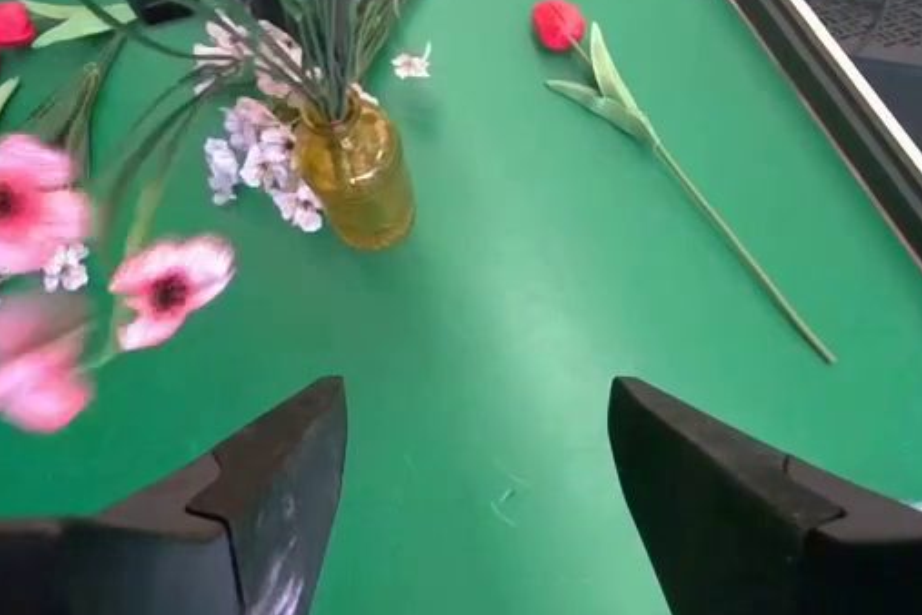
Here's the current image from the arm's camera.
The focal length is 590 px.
Seen from the camera, the long stem at (x=730, y=235) lies at a depth of 40.0 cm.
To reach the long stem at (x=730, y=235), the hand has to go right.
